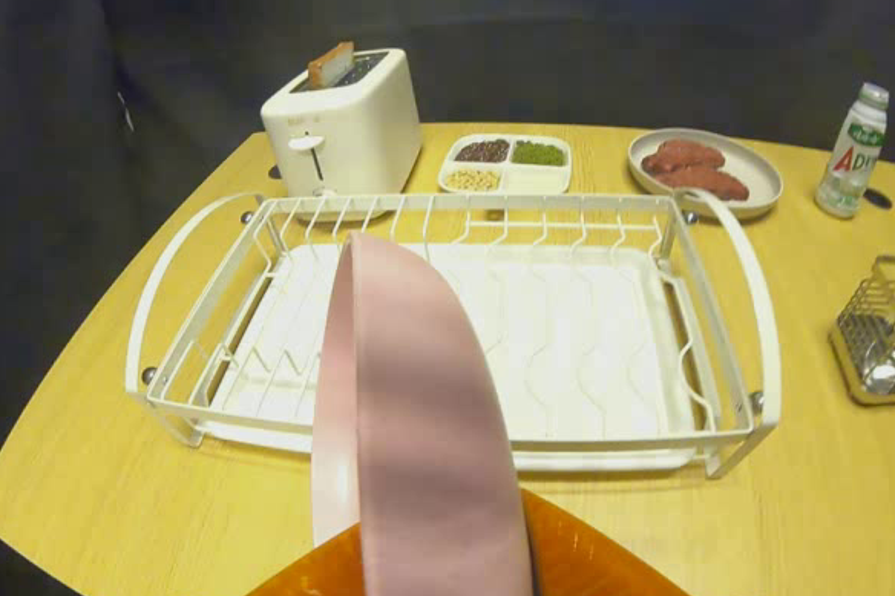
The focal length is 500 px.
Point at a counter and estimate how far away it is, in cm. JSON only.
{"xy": [858, 512], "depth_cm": 25.0}
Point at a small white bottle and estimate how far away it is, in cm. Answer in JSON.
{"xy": [852, 150], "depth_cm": 43.6}
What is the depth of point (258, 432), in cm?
33.5
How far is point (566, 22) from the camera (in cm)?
62.1
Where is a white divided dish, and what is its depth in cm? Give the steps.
Location: (506, 164)
Opposite edges: (442, 163), (572, 163)
Apparent size = 572 - 442 = 130 px
Real size ≈ 16.4 cm
Distance from the camera = focal length * real size / apparent size = 500 * 16.4 / 130 = 63.1 cm
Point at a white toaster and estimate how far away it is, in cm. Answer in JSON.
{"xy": [342, 132], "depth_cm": 45.1}
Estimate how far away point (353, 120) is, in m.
0.447
